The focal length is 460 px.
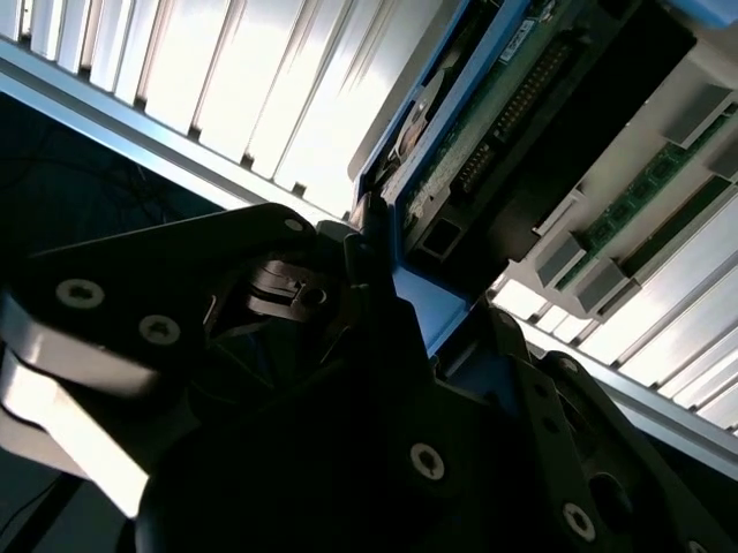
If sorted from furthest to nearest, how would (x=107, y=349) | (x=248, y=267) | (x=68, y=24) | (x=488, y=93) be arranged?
(x=68, y=24)
(x=488, y=93)
(x=248, y=267)
(x=107, y=349)

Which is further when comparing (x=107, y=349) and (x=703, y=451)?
(x=703, y=451)

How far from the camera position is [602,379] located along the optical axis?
370 millimetres

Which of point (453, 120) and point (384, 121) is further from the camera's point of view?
point (384, 121)

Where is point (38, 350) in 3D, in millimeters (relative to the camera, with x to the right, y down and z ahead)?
(-48, 11, 65)

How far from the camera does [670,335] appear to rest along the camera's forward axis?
341 mm

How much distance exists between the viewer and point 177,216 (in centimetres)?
128.1

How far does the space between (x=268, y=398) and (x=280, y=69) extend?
0.26m

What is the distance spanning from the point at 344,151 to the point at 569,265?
0.538 feet

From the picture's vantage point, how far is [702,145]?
24.7 centimetres

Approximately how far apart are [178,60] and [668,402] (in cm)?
44.6

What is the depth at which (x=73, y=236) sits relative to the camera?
1342 millimetres

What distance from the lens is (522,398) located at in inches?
3.63

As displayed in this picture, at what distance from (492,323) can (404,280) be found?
26mm

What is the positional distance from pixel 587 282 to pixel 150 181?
1219 mm

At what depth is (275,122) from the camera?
11.81 inches

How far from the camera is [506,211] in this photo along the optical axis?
11.6 centimetres

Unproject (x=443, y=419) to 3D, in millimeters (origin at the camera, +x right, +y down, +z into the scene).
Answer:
(12, 24, 75)

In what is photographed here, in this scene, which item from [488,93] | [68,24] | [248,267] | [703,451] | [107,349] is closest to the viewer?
[107,349]

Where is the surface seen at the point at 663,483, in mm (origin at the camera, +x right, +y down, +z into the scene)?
(59, 42, 91)

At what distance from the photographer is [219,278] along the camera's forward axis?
0.300 ft

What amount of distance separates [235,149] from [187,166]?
1.57 inches

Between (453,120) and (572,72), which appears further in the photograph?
(453,120)
